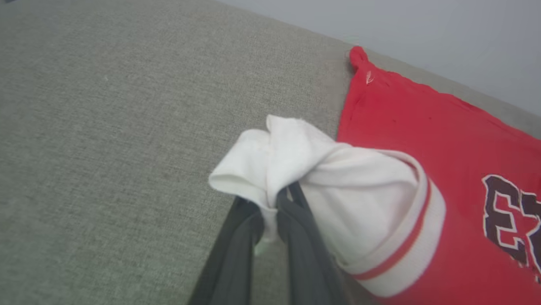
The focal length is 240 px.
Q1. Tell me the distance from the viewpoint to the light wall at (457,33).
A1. 485 mm

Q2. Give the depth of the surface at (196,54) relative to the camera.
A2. 247 mm

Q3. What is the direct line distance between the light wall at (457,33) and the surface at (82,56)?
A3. 648 mm

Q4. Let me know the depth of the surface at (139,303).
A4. 120 mm

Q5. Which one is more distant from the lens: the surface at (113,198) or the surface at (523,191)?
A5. the surface at (523,191)

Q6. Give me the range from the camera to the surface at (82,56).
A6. 214 mm

